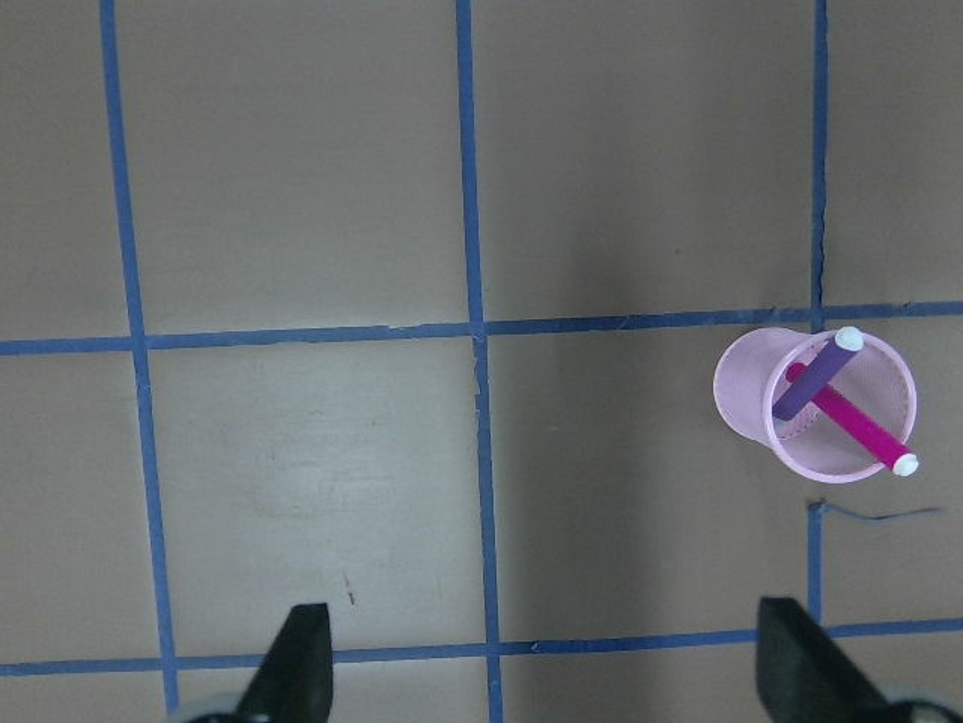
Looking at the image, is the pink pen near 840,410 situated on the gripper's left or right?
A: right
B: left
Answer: A
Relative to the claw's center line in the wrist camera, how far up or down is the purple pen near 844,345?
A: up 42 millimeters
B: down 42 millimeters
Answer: A
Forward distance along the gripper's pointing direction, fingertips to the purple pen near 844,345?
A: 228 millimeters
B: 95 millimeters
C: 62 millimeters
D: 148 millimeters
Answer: A
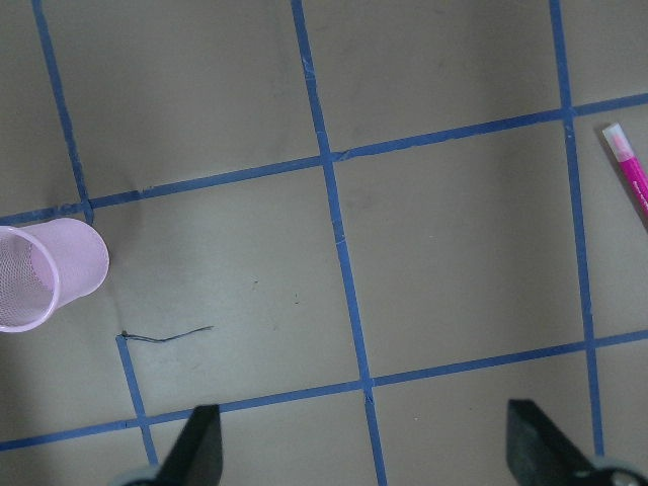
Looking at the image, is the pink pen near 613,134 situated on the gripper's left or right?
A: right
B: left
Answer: A
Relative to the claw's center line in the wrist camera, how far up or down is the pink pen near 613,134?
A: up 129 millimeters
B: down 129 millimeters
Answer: A
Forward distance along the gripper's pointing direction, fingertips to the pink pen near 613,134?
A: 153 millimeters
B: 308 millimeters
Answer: B
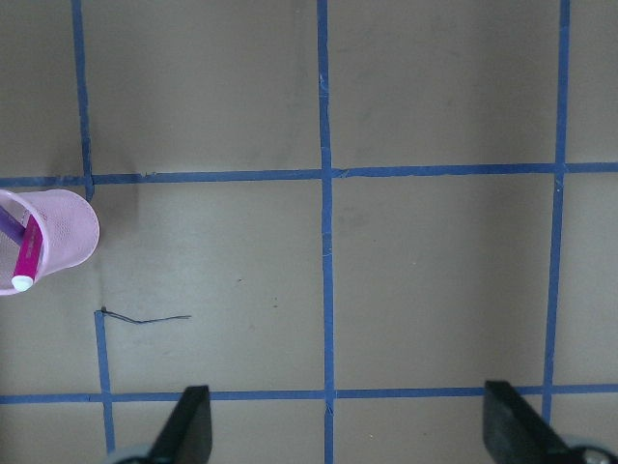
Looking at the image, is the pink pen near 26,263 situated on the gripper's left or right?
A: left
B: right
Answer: A
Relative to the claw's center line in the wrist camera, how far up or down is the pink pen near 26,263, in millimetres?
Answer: up 7 millimeters
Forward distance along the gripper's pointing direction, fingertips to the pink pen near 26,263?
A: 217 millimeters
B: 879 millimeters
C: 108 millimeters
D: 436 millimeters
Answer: A
